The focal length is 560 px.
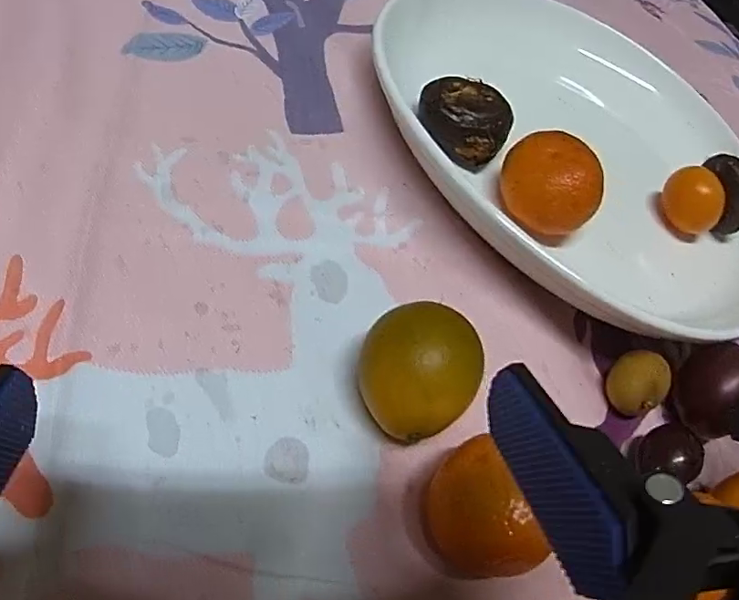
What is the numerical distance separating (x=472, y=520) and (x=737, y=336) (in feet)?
0.462

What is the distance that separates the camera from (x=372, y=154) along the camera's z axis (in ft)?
0.777

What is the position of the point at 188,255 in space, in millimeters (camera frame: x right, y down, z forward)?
(-61, -14, 183)

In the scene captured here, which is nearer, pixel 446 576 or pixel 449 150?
pixel 446 576

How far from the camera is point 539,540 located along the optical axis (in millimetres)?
139

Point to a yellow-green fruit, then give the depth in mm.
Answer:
[420, 383], 154 mm

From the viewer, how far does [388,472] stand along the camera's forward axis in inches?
6.49

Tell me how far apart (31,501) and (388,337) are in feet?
0.360

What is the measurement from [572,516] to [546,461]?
0.013 metres

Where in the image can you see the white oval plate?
[680,324]

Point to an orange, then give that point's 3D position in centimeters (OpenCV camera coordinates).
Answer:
(479,520), at (3.1, 5.8, 13.9)

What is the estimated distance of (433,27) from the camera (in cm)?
28.6

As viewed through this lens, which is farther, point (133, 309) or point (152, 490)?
point (133, 309)

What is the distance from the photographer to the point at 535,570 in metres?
0.159

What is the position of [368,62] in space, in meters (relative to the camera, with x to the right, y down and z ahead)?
(0.002, -0.123, 0.275)

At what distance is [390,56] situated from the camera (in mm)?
237

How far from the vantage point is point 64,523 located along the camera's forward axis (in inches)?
4.95

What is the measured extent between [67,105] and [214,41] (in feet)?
0.288

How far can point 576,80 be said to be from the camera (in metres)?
0.323

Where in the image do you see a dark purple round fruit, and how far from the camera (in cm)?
(716, 387), 18.8 cm

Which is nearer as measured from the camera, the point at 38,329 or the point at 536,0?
the point at 38,329
